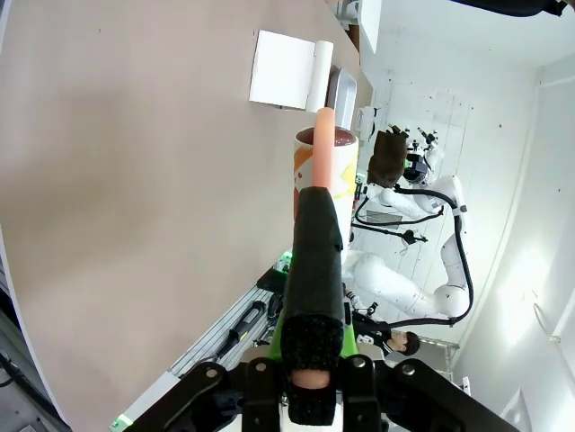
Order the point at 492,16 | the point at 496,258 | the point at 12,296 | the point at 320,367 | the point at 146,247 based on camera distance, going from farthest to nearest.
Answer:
the point at 496,258
the point at 492,16
the point at 146,247
the point at 12,296
the point at 320,367

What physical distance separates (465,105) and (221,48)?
3835 millimetres

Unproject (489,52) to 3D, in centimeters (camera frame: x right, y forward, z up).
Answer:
(238.5, 297.4, 198.7)

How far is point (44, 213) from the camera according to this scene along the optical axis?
18.2 centimetres

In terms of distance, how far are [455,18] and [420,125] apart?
4.474ft

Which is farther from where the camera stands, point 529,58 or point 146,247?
point 529,58

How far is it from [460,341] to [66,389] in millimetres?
4676

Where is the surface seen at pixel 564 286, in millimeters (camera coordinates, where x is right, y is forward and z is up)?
(2144, 1829, -509)

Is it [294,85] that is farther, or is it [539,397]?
[539,397]

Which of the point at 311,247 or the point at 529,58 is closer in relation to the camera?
the point at 311,247

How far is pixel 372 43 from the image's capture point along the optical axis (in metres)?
1.40

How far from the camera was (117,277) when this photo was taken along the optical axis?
0.27 metres

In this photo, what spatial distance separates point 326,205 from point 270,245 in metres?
0.52

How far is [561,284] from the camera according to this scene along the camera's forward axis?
1.87 m

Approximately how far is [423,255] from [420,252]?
0.194ft

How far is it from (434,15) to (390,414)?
147.74 inches

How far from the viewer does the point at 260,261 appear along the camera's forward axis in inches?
24.56

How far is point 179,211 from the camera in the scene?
13.36 inches

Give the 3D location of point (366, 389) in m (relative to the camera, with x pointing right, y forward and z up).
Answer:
(0.023, 0.083, -0.048)

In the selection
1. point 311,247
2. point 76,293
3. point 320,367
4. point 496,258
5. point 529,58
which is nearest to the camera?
point 320,367

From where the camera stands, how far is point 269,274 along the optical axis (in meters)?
1.08

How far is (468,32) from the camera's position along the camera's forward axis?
2766mm

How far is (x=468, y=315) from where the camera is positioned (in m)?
3.75
